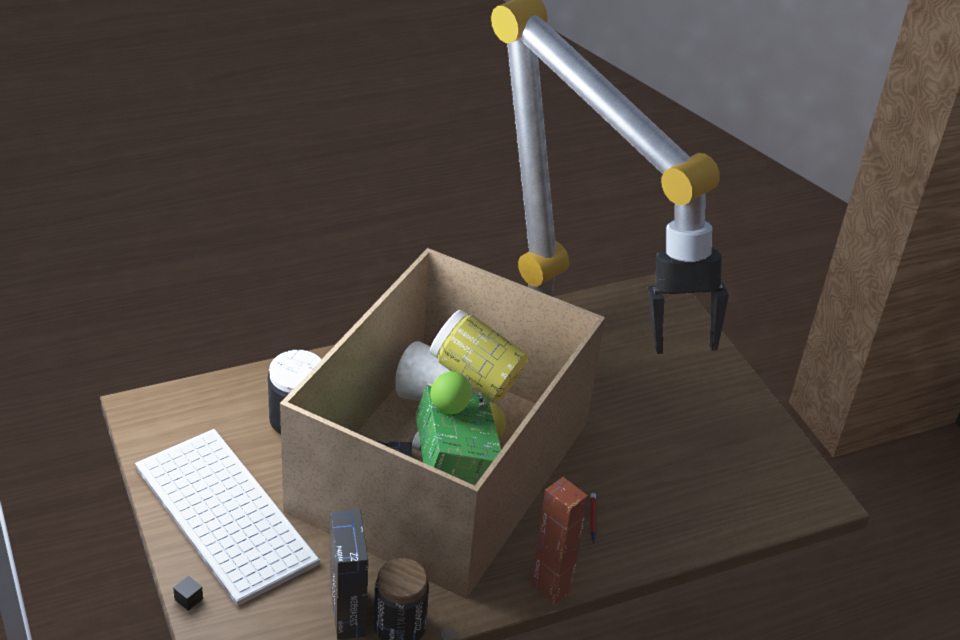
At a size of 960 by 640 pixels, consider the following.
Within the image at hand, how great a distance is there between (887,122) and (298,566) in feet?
5.76

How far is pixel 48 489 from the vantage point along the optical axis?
326.7cm

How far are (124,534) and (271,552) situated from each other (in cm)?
134.0

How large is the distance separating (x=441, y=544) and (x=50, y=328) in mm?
2098

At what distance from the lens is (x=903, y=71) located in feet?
9.73

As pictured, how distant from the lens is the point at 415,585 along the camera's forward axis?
5.969 ft

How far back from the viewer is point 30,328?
367.4 centimetres

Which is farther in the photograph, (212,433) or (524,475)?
(212,433)

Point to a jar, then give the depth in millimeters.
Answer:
(401, 600), 1807 millimeters

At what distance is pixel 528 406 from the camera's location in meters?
2.23

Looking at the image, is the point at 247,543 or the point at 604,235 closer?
the point at 247,543

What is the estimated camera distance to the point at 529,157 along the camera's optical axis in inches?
84.90

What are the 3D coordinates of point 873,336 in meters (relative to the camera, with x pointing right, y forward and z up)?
(0.909, 3.258, -0.038)

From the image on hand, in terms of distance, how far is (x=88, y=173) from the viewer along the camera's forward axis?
4201 mm

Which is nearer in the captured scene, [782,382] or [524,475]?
[524,475]

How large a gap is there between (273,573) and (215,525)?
0.12 meters

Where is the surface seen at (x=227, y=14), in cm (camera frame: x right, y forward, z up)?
(-88.8, 496.3, 107.5)

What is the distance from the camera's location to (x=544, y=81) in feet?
15.67
